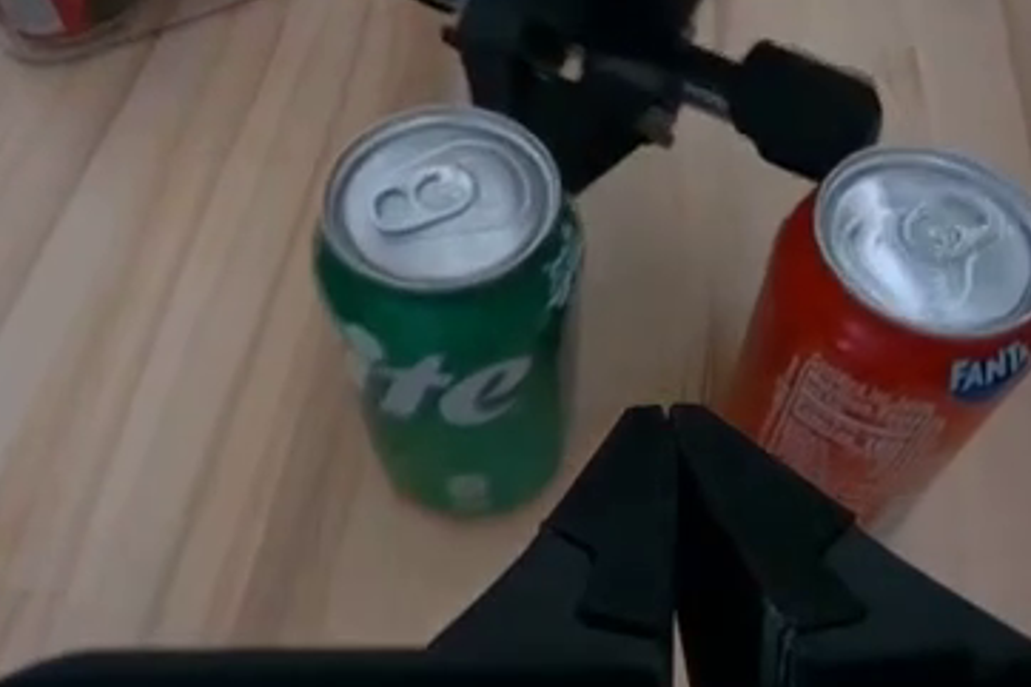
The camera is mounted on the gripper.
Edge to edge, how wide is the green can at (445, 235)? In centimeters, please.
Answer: 5.6
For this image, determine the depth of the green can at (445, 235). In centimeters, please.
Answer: 19.9
